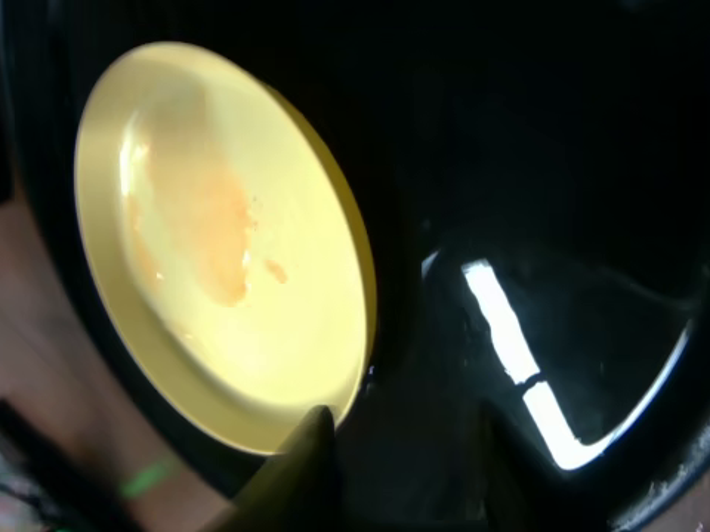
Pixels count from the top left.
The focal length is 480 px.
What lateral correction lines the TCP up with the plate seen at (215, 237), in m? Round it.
About 0.08m to the left, I think.
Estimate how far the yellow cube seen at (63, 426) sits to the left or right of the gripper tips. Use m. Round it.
The camera can't see the yellow cube from here.
